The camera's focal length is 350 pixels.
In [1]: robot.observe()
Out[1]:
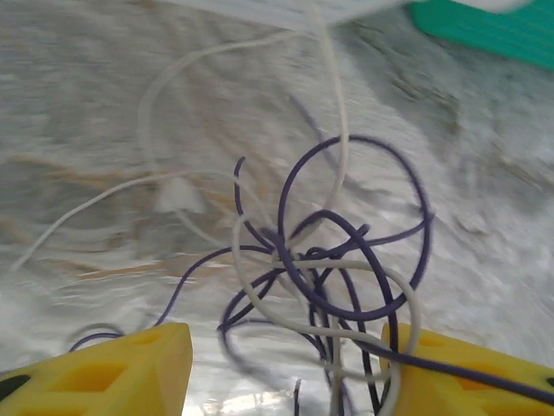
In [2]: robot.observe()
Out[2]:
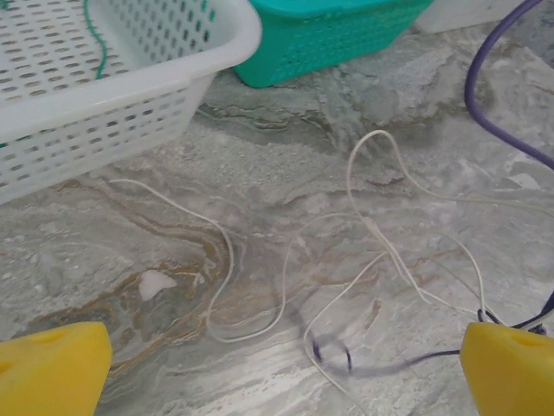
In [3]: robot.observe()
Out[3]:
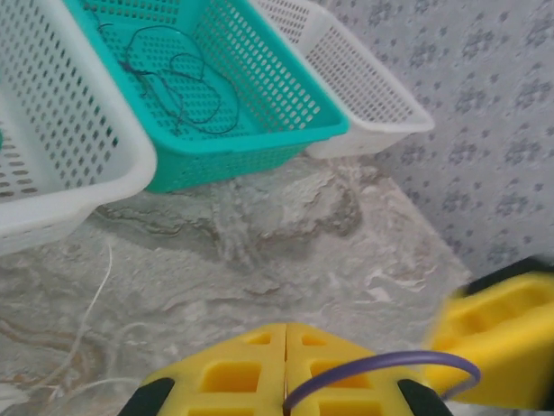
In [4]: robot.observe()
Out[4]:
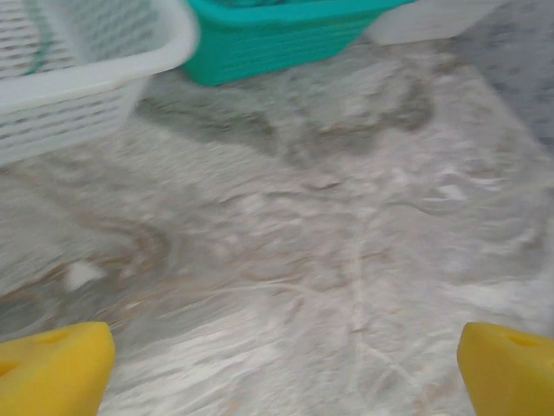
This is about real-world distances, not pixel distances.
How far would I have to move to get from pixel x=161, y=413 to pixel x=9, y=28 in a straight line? 309 mm.
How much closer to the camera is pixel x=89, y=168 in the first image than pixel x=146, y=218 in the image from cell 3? 176 mm.
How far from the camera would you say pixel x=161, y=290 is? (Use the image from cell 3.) 294 mm.
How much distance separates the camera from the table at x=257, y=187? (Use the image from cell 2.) 274 mm.
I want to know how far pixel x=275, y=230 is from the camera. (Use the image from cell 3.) 405 mm.
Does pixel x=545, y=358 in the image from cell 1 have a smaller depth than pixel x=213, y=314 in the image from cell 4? No.
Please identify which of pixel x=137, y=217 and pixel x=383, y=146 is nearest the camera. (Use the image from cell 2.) Pixel x=137, y=217.
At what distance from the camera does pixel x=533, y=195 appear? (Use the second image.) 345 mm.
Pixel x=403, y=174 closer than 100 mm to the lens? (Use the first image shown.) No.
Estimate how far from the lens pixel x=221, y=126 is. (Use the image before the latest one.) 465 mm.
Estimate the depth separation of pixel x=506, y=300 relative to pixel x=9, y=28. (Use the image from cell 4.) 63 mm.
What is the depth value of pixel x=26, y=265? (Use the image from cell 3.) 256 mm.
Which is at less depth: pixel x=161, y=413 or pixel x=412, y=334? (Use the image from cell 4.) Pixel x=161, y=413.
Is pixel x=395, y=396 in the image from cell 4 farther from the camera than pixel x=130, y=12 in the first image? Yes.
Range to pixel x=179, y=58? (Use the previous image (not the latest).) 512 mm.
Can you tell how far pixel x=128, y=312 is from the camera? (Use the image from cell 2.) 210 mm.
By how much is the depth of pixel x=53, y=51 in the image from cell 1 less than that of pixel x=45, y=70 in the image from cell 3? 139 mm.
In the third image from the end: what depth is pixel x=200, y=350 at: 209 mm.
